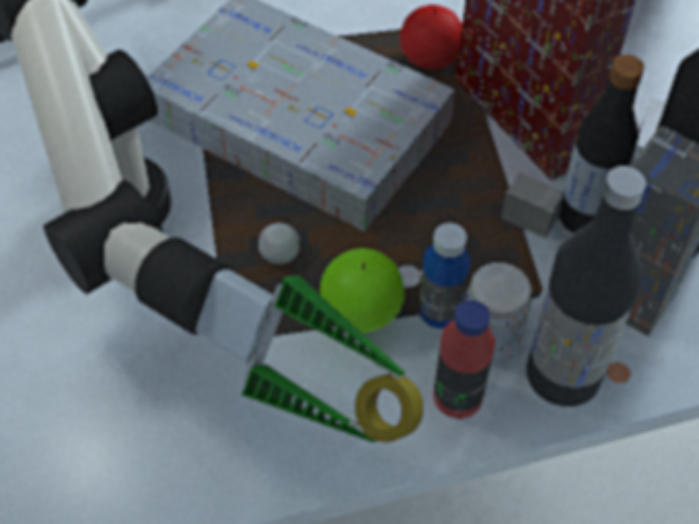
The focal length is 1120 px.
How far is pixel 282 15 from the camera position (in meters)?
1.324

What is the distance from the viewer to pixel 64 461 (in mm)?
1055

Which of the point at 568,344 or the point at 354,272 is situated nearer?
the point at 568,344

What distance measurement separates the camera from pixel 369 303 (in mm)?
1080

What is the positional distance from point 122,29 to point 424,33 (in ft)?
1.244

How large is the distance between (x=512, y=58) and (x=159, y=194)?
0.407m

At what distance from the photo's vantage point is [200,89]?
125.3cm

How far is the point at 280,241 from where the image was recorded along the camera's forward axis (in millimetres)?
1152

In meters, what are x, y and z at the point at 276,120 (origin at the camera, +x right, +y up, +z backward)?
(-0.080, 0.155, -1.228)

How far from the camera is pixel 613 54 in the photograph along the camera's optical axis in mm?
1126

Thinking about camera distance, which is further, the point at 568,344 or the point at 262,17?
the point at 262,17

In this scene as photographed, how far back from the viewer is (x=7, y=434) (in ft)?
3.513

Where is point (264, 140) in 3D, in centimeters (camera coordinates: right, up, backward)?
(-9.2, 13.1, -121.0)

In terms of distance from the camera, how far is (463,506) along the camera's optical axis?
5.517 ft

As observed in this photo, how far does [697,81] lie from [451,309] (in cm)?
32.1

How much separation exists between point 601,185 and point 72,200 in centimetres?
52.1
